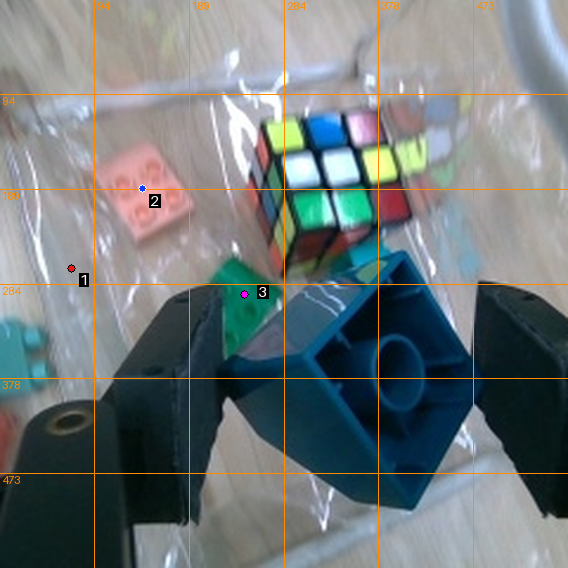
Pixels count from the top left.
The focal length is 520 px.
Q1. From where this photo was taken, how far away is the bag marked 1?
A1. approximately 0.241 metres

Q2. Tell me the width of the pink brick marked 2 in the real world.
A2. approximately 0.031 metres

